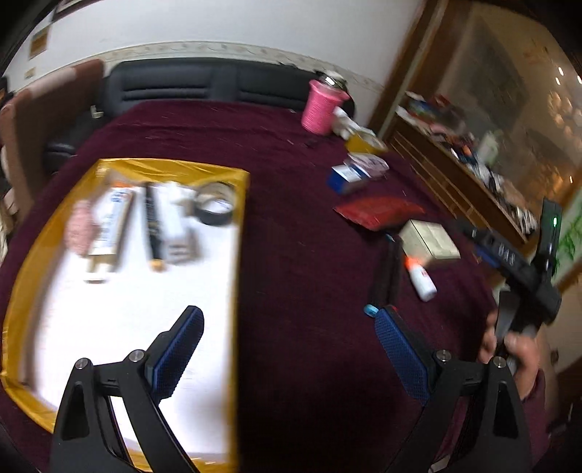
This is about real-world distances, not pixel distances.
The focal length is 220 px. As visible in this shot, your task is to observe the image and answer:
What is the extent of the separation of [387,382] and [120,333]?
25.8 centimetres

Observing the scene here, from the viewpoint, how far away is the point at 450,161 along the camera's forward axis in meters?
0.862

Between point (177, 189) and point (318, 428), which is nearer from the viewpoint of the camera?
point (318, 428)

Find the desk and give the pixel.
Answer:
[298, 226]

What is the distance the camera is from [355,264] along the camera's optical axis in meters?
0.279

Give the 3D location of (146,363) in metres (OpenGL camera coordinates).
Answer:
(-0.053, -0.044, -0.061)

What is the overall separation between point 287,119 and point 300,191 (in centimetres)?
35.7

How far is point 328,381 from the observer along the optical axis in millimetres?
172

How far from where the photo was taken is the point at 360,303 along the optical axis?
24.0 cm

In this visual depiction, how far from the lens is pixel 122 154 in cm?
29.5

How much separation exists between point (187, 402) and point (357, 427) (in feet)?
0.482

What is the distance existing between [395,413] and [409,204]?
321 mm

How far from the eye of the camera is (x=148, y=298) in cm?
17.1

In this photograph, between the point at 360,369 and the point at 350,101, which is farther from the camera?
the point at 350,101

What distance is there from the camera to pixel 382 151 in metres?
0.506

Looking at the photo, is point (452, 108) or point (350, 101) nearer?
point (452, 108)

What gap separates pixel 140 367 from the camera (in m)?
0.058

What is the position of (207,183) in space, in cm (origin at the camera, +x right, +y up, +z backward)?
(-10.3, 7.6, -25.8)

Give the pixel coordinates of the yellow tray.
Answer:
[238, 255]
